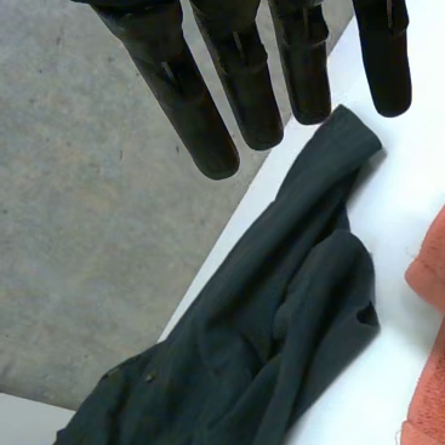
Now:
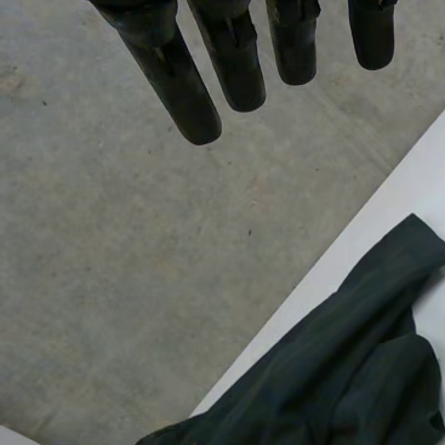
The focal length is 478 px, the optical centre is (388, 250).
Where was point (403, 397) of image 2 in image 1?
[334, 297]
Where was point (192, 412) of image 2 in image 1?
[156, 341]
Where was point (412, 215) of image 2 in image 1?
[341, 106]
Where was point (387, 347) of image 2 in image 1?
[317, 248]
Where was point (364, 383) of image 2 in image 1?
[295, 289]
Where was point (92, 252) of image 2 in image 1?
[5, 193]
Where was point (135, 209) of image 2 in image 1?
[41, 139]
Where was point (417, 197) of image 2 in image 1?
[348, 86]
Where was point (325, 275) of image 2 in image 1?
[266, 185]
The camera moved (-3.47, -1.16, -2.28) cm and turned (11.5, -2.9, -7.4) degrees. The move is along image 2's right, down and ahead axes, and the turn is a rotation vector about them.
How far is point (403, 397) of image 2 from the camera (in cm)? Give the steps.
Match in image 1: (334, 297)
Lens distortion: small
Without the rotation = (334, 297) rotated by (-11.5, 2.9, 7.4) degrees = (345, 390)
Shift in x = 345 − 403 = -58 px
Pixels from centre = 345 − 388 = -43 px
Depth = (focal length × move right − pixels from centre × move ahead) / shift = (478 × (-3.47) − (-43) × (-2.28)) / (-58) = (-1658.66 − 98.04) / (-58) = -1756.7 / (-58) = 30.3 cm
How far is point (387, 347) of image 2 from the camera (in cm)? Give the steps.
Match in image 1: (317, 248)
Lens distortion: small
Without the rotation = (317, 248) rotated by (-11.5, 2.9, 7.4) degrees = (335, 337)
Shift in x = 335 − 387 = -52 px
Pixels from centre = 335 − 388 = -53 px
Depth = (focal length × move right − pixels from centre × move ahead) / shift = (478 × (-3.47) − (-53) × (-2.28)) / (-52) = (-1658.66 − 120.84) / (-52) = -1779.5 / (-52) = 34.2 cm
